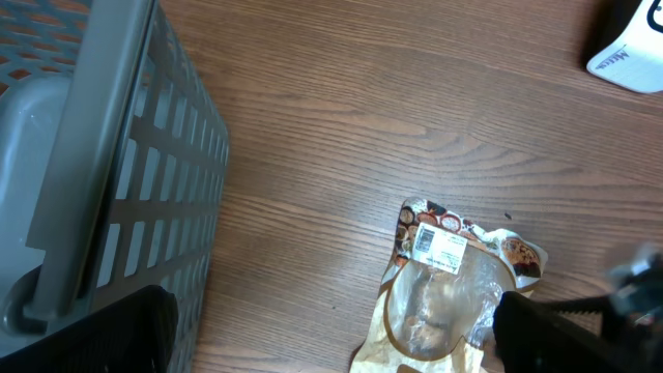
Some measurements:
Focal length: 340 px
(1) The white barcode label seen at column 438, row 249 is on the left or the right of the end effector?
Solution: right
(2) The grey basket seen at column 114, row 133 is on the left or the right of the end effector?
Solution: left
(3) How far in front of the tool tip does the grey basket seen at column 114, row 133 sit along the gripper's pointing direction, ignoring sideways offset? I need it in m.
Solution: 0.036 m
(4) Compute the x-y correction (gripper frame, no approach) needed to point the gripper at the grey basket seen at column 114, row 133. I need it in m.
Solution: left: 0.071 m and up: 0.040 m
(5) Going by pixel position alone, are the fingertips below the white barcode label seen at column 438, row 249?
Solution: yes
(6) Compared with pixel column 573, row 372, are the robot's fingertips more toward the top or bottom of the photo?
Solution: top
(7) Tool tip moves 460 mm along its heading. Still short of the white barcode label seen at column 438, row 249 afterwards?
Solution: no
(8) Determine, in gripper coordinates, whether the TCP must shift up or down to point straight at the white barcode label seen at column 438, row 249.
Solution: down
